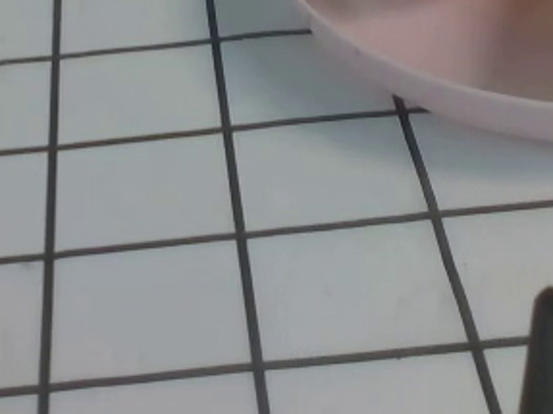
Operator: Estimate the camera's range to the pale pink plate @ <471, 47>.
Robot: about 33.6 cm
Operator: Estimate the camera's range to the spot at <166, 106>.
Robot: about 32.9 cm
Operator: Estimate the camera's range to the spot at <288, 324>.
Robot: about 27.4 cm
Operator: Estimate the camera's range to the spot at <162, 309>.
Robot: about 27.9 cm
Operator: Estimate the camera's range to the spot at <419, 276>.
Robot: about 28.2 cm
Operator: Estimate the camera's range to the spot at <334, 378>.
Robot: about 26.3 cm
